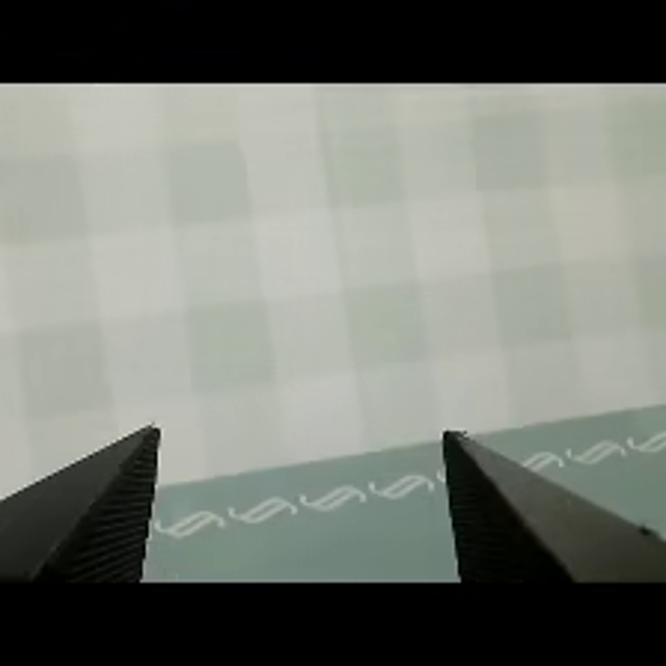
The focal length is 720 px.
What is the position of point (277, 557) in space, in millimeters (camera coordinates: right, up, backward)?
(-16, -102, -342)

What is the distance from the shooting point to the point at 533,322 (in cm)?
37.0

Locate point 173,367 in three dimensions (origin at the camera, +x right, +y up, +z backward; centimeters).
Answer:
(-6.5, -1.1, -34.2)

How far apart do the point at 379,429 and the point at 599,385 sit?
120mm

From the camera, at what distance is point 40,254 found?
33.7cm

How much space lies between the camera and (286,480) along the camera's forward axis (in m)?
0.35

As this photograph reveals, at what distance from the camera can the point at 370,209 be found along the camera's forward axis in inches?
14.21

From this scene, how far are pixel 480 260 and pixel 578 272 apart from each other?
54mm

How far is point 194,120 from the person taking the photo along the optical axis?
350 mm

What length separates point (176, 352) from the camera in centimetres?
34.3

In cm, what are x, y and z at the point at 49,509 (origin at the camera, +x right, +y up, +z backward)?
(-3.2, -2.0, -8.8)

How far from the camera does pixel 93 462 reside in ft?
0.34

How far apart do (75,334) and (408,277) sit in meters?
0.17

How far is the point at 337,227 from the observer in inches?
14.10

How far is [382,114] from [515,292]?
0.376 feet

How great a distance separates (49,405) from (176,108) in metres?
0.16

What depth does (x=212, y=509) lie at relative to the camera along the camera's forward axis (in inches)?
13.37

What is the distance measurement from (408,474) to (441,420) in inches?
1.24
